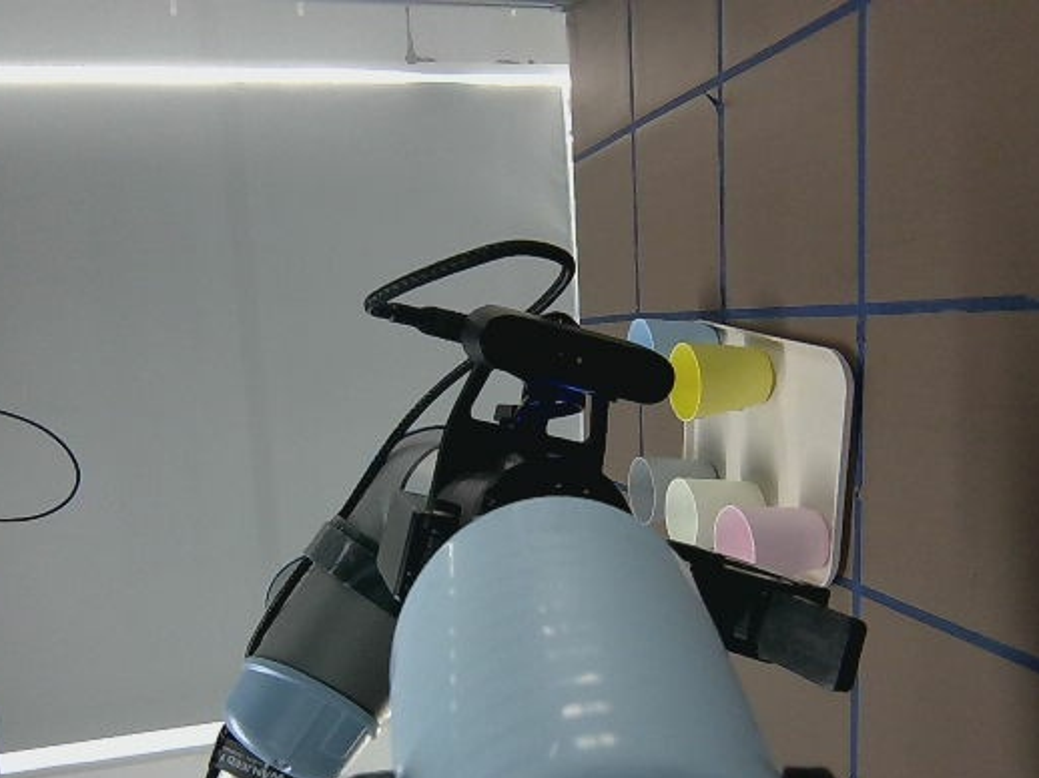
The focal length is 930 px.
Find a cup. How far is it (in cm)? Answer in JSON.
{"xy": [721, 379], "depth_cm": 89.7}
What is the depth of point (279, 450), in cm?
213.3
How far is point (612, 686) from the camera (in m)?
0.139
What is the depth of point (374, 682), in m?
0.469
